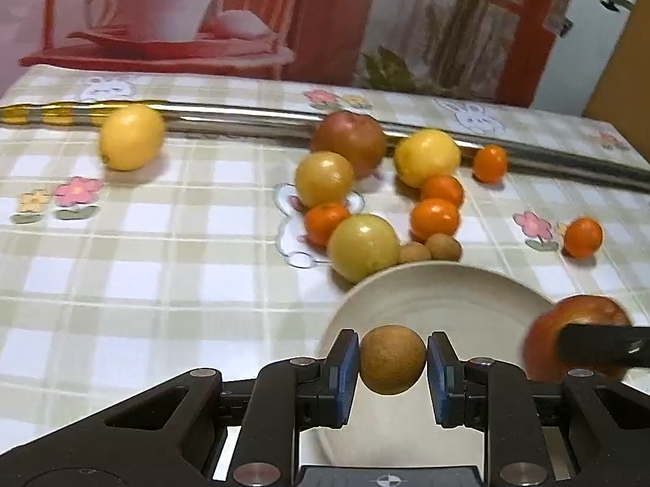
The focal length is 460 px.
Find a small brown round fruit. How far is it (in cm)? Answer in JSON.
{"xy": [391, 359], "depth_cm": 12.7}
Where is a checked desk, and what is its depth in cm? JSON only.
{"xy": [96, 285], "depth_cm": 24.2}
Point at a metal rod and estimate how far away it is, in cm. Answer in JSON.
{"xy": [254, 121], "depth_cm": 38.7}
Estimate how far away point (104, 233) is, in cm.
27.3
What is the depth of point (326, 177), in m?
0.324
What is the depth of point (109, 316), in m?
0.230
